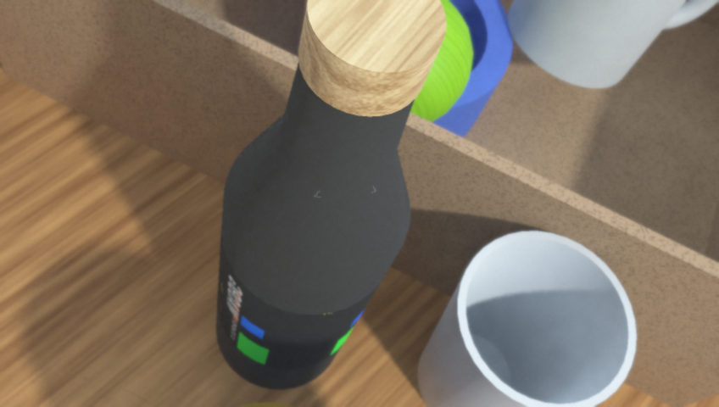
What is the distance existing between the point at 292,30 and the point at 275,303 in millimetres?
231

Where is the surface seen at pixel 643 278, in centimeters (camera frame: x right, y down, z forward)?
(11.1, 2.9, 30.3)

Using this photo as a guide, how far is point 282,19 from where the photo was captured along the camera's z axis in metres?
0.442

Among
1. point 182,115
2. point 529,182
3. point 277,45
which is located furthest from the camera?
point 277,45

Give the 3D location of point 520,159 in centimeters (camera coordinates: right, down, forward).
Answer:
(8.9, -2.4, 43.1)

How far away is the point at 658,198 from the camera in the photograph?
1.432ft

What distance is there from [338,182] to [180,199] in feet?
0.674

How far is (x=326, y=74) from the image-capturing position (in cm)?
16.4

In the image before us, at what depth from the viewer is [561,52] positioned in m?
0.383

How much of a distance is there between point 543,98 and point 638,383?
0.168m

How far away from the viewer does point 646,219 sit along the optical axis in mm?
429

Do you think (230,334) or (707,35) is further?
(707,35)

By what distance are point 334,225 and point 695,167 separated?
0.314 metres

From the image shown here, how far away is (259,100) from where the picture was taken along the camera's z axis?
0.315 metres

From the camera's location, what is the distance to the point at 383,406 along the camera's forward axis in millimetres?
361

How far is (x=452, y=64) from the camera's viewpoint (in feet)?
1.051

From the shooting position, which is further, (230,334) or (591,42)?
(591,42)
